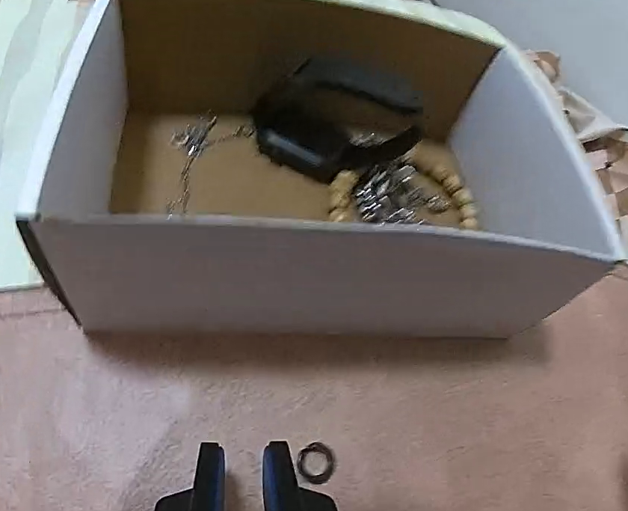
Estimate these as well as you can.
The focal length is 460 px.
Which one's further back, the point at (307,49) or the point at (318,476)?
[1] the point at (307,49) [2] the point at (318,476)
1
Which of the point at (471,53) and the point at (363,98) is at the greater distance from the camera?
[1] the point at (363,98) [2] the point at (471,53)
2
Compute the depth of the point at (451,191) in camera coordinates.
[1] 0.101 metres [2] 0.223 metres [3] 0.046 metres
2
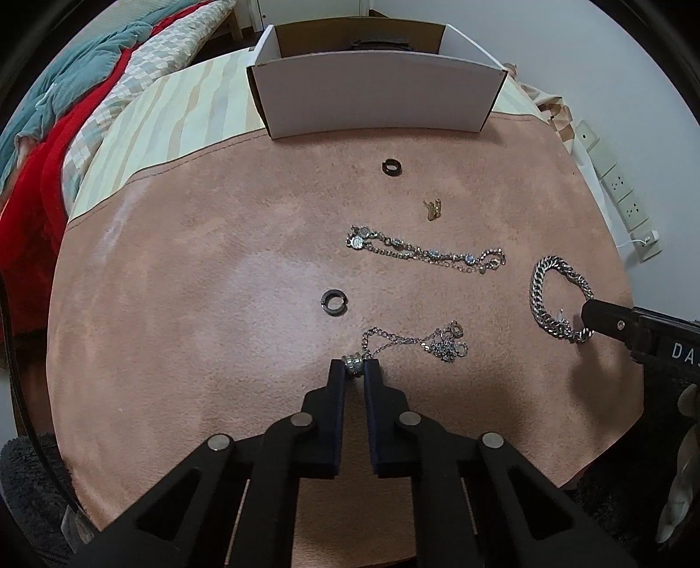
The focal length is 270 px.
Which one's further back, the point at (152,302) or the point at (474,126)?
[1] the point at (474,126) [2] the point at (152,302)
1
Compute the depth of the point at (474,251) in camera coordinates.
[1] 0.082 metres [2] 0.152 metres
2
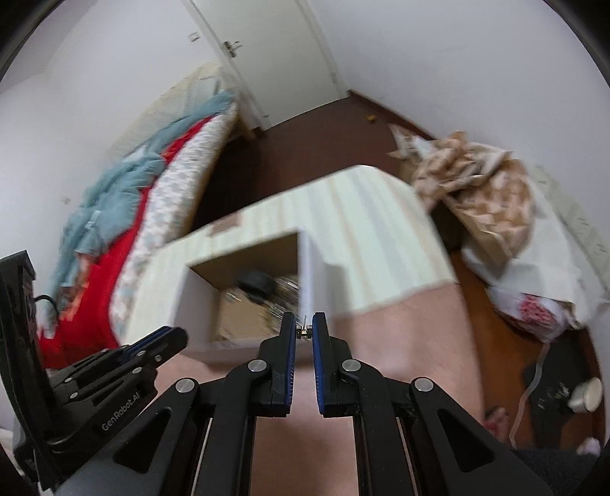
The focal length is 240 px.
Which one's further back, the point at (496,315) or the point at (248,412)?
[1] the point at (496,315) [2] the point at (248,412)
1
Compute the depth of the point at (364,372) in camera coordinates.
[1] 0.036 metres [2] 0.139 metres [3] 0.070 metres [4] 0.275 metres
3
